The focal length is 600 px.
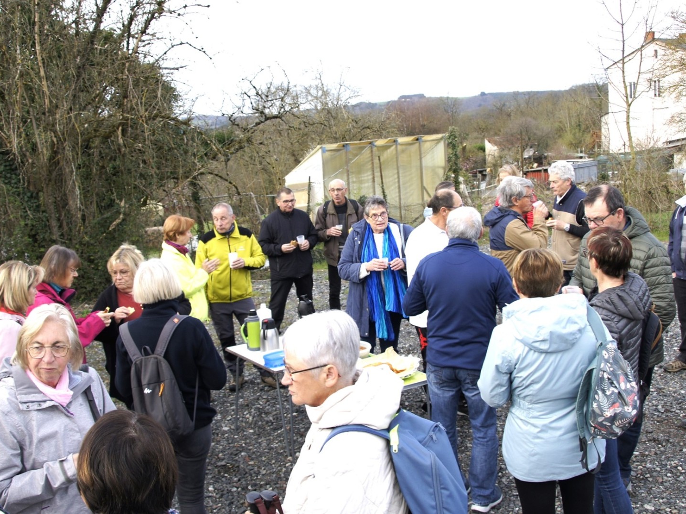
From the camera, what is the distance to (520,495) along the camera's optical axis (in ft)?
8.81

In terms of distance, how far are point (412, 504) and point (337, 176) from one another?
46.8 ft

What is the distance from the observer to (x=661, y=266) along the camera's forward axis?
3365 millimetres

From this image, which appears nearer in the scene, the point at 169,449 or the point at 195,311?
the point at 169,449

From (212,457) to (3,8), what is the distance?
8.03 m

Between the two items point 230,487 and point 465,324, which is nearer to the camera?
point 465,324

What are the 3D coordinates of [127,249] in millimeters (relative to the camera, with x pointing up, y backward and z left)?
(53, -4193, 1500)

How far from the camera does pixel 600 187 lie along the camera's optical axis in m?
3.76

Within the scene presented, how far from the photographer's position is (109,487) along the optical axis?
1796mm

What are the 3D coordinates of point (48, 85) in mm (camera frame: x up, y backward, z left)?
(2692, -9482, 4627)

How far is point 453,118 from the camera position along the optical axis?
4885cm

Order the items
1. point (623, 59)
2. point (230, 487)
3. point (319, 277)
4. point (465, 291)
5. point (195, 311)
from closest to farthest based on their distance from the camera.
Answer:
point (465, 291) < point (230, 487) < point (195, 311) < point (319, 277) < point (623, 59)

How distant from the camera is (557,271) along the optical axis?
105 inches

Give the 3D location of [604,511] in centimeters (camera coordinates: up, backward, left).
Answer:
(-125, -291, -128)

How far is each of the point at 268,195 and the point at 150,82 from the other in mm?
6073

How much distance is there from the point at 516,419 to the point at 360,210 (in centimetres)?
423

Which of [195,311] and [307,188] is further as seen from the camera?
[307,188]

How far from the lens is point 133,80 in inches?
404

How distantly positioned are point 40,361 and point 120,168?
942 centimetres

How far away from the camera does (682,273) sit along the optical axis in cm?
493

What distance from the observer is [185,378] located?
299 centimetres

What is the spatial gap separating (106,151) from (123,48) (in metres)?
1.85

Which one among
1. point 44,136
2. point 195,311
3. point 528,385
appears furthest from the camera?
point 44,136
